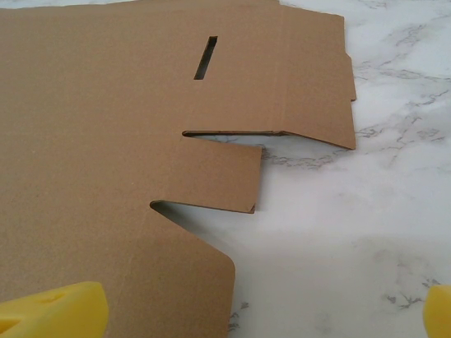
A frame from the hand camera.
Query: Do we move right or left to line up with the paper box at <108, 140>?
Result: left
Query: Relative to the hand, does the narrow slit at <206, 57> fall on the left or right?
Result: left
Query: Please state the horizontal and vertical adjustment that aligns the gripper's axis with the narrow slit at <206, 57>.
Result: left 4.7 cm and up 5.0 cm
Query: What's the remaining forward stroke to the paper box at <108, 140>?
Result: 12.3 cm
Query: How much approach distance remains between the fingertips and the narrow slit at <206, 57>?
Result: 20.0 cm
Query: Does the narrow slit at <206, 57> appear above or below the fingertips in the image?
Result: above
